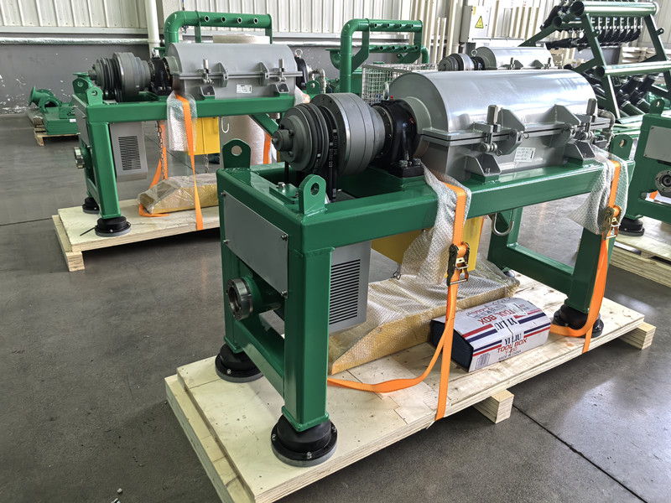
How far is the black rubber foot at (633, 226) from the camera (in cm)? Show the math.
Opposite edges: (619, 229), (644, 229)
True size ≈ 19.2 cm
Size in pixels = 644 - 619 = 25 px
Focal length ≈ 520 px
Depth = focal length * true size / size in pixels = 520 * 19.2 / 25 = 399.4 cm
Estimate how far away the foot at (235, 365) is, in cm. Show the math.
Opposite edges: (216, 355), (261, 377)
True size ≈ 21.2 cm
Size in pixels = sqrt((261 - 216)^2 + (377 - 355)^2) = 50 px
Depth = focal length * true size / size in pixels = 520 * 21.2 / 50 = 220.5 cm
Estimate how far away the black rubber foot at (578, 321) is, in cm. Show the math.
Opposite edges: (554, 312), (603, 328)
True size ≈ 25.6 cm
Size in pixels = sqrt((603 - 554)^2 + (328 - 312)^2) = 52 px
Depth = focal length * true size / size in pixels = 520 * 25.6 / 52 = 256.0 cm
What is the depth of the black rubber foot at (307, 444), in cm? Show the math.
Opposite edges: (270, 439), (337, 439)
True size ≈ 23.3 cm
Size in pixels = 337 - 270 = 67 px
Depth = focal length * true size / size in pixels = 520 * 23.3 / 67 = 180.8 cm
